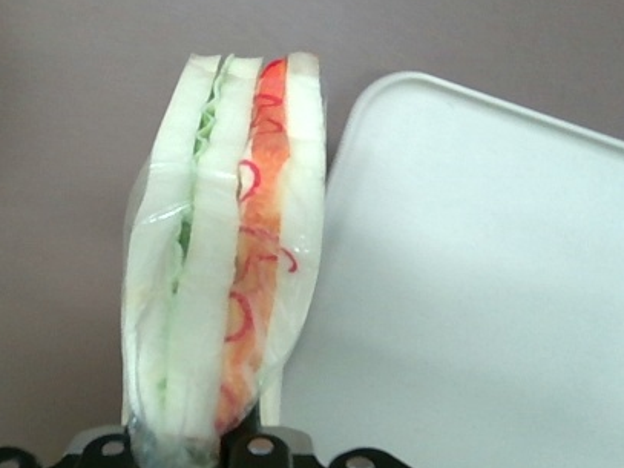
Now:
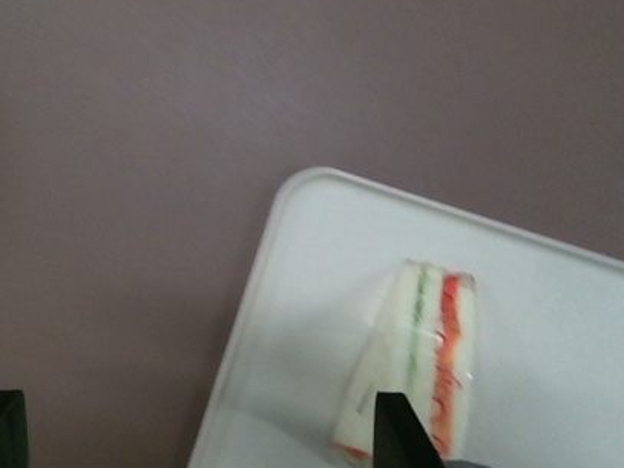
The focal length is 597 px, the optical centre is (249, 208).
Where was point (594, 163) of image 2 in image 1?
out of view
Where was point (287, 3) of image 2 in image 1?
out of view
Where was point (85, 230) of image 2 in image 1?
[122, 145]
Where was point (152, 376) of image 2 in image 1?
hidden
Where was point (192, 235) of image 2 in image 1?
hidden
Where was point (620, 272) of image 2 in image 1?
out of view
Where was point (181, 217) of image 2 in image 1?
hidden
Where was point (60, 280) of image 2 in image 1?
[95, 202]
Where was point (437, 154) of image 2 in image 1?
[548, 55]
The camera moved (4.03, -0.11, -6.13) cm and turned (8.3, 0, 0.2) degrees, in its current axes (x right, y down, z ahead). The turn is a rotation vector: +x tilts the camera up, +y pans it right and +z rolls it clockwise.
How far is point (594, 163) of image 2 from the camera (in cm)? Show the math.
Same point in image 1: out of view, so can't triangulate
Estimated depth ≈ 39.8 cm
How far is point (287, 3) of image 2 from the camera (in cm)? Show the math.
Same point in image 1: out of view, so can't triangulate
Estimated depth ≈ 41.3 cm
